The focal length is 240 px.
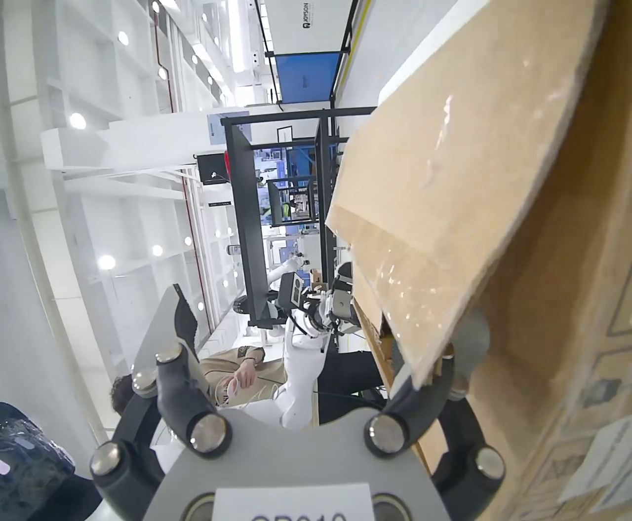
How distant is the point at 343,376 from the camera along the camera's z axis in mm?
893

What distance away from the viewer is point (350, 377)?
89.4 centimetres

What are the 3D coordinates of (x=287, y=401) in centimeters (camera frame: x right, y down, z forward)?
(-6.1, 39.4, 65.1)

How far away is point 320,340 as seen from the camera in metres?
0.567

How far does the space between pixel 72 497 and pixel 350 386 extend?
77.4 cm

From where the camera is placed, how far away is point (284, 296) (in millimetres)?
443

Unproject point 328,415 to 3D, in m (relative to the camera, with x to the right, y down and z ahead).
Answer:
(0.063, 0.533, 0.801)

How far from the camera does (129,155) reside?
3.495 meters

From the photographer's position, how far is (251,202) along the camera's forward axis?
990 mm

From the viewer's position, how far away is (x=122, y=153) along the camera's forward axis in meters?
3.487

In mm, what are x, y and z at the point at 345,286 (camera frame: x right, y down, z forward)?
(67, 56, 458)

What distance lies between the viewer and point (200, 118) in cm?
328.5

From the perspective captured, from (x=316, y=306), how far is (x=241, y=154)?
2.267 ft

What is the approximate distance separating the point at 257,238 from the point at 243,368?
0.534 meters

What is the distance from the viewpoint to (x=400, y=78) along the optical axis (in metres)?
0.494
